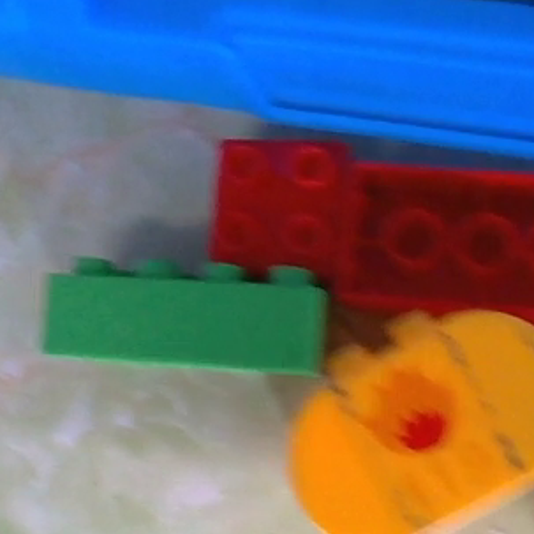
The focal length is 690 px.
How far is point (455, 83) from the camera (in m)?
0.130
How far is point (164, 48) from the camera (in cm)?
13.1
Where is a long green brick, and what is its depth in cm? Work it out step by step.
Location: (155, 316)
Edges: (46, 308), (325, 323)
Span in the image = √((325 − 46)² + (323 − 308)²) = 279 px
Physical span ≈ 6.5 cm
Distance = focal length × physical span ÷ span in the image = 690 × 6.5 ÷ 279 = 16.1 cm
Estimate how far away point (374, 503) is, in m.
0.145
